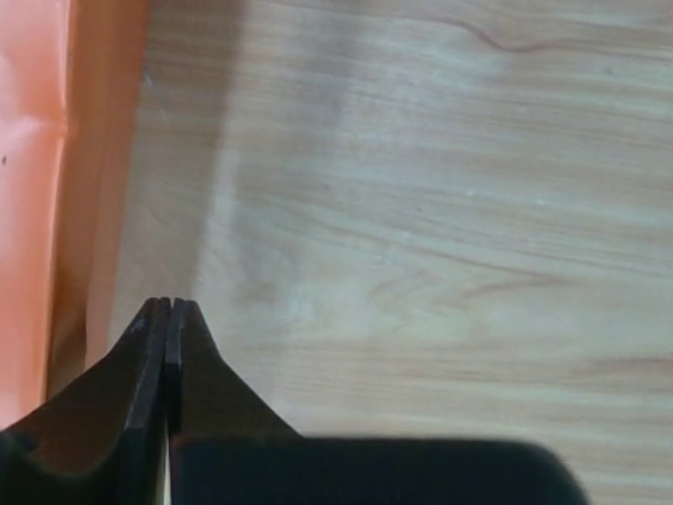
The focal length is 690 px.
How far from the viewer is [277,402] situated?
0.713 feet

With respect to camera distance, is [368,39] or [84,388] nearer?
[84,388]

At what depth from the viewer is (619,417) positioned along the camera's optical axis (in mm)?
232

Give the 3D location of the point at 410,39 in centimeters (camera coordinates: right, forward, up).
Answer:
(1.7, 17.5, 5.3)

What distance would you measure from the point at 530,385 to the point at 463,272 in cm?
4.5

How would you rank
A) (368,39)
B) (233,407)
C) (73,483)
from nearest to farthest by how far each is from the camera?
(73,483), (233,407), (368,39)

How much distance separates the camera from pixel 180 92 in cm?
17.3

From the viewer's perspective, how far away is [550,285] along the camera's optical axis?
0.688 feet

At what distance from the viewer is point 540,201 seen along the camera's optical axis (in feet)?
0.650

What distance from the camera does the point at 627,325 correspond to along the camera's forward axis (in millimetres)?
218

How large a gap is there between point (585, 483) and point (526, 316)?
0.068 meters

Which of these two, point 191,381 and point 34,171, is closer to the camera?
point 191,381

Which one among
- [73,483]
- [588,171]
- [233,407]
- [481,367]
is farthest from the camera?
[481,367]

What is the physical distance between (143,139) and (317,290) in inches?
2.58

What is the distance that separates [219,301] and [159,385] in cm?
10.6

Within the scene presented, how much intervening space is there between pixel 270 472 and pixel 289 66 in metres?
0.152

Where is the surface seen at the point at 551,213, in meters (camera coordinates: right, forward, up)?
(0.056, 0.200, 0.011)

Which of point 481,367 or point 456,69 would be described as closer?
point 456,69

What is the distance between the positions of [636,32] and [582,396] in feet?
0.351

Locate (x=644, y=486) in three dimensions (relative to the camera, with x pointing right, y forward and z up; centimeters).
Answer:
(9.6, 24.6, -7.4)

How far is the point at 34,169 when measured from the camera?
136mm

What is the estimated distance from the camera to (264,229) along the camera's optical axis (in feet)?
0.630

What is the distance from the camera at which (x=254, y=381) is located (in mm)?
213
